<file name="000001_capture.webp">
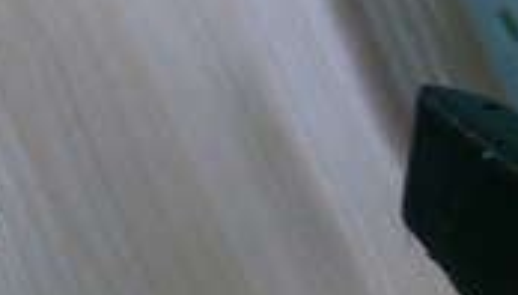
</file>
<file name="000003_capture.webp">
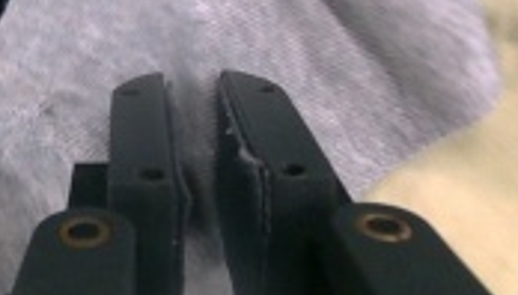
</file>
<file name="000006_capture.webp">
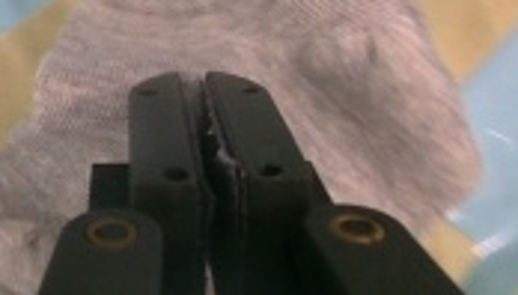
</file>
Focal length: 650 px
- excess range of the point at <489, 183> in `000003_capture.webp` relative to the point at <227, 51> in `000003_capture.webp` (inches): 1.5
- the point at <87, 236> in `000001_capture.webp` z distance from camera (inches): 6.9
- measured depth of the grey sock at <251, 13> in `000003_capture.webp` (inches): 4.3
